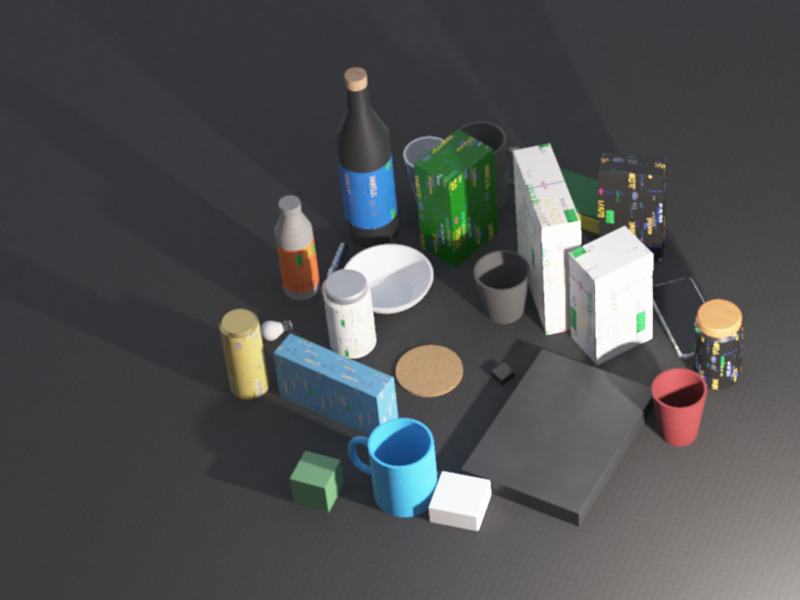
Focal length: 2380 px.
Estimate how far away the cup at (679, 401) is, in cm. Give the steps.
True size ≈ 10.3 cm
Edges: (679, 368), (679, 445)
Apparent size = 445 - 368 = 77 px
Distance = focal length · true size / apparent size = 2380 · 10.3 / 77 = 318.4 cm
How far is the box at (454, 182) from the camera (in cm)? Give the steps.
True size ≈ 19.2 cm
Edges: (452, 133), (460, 264)
Apparent size = √((460 - 452)² + (264 - 133)²) = 131 px
Distance = focal length · true size / apparent size = 2380 · 19.2 / 131 = 348.8 cm
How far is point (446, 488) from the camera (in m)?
3.11
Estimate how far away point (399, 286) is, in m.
3.41
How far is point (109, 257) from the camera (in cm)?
349.6
